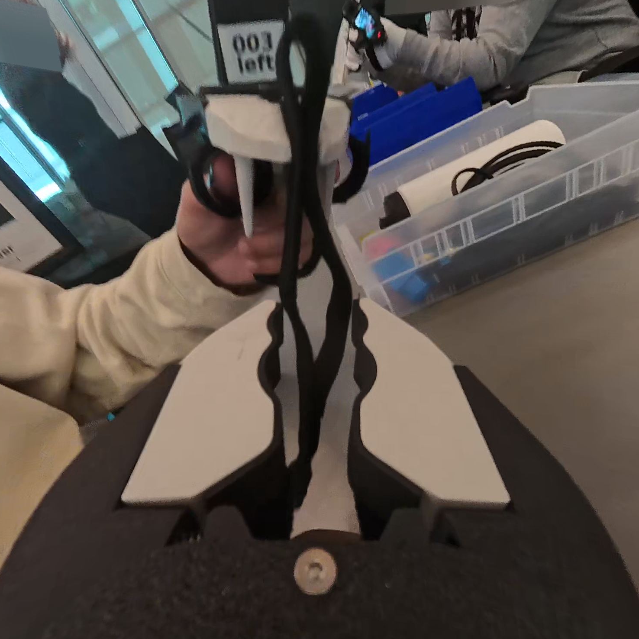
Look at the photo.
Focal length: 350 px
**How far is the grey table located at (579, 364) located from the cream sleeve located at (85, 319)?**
~47.1 centimeters

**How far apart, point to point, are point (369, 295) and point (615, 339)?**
~19.0 centimeters

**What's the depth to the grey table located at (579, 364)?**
~24.0 centimeters

